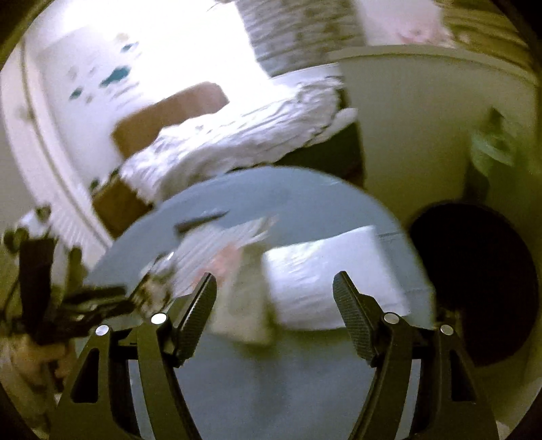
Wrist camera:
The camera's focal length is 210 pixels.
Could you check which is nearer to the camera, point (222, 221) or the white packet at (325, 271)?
white packet at (325, 271)
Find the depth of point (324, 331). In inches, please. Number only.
5.9
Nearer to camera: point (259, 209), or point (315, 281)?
point (315, 281)
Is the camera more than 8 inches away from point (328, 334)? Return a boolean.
False
